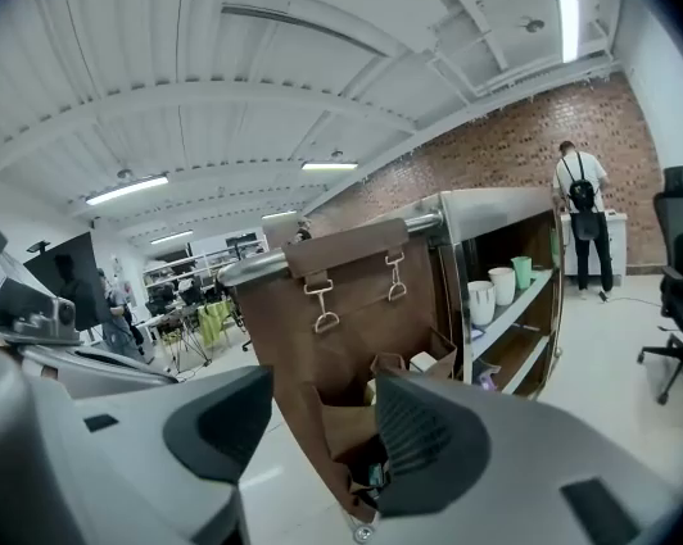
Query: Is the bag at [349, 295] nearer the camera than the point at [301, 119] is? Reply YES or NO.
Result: YES.
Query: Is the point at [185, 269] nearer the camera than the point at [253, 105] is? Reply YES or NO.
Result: NO.
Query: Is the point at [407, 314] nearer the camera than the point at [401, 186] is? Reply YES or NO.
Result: YES.
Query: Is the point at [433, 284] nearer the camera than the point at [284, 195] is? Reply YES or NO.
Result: YES.
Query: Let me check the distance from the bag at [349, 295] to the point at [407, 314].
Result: 11 cm.
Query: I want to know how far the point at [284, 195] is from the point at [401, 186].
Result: 282 cm.
